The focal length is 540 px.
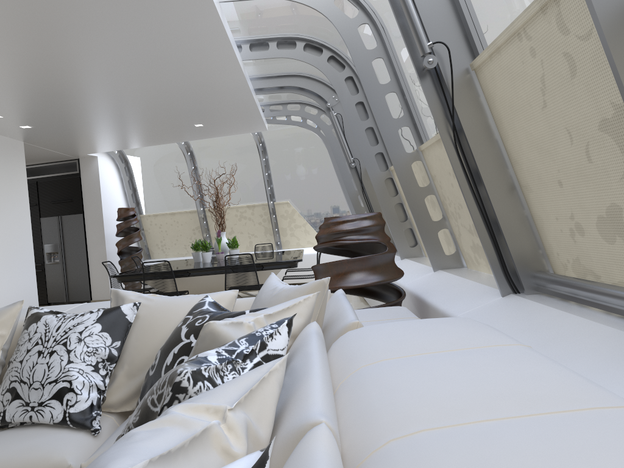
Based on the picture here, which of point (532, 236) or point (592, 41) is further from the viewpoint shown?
point (532, 236)

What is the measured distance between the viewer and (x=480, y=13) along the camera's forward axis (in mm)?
2566

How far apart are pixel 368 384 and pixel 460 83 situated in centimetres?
202

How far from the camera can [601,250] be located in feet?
7.17

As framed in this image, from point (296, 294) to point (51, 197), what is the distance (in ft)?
33.9

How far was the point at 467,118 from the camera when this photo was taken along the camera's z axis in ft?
9.01

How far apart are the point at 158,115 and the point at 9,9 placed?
12.2 ft

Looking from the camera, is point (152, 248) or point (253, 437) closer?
point (253, 437)

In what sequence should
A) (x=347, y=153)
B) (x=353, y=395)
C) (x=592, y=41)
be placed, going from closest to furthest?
(x=353, y=395) → (x=592, y=41) → (x=347, y=153)

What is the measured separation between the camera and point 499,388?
99 centimetres

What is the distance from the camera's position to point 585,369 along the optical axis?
168 cm

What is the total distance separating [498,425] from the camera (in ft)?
2.77

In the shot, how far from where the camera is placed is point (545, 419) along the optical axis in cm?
85

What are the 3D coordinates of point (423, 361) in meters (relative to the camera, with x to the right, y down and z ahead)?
(0.26, 0.29, 1.24)

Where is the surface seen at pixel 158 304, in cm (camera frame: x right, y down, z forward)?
(-68, 32, 241)

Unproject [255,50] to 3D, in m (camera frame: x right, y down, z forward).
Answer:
(-0.62, -2.02, 5.95)

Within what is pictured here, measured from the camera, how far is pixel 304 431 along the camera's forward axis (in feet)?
2.89

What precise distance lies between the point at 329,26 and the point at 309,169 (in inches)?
218

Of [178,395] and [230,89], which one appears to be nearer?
[178,395]

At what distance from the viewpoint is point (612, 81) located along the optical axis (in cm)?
171

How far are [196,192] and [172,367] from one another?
9580mm

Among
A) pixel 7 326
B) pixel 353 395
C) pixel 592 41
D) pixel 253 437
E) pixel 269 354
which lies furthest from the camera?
pixel 7 326

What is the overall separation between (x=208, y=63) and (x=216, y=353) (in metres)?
4.71
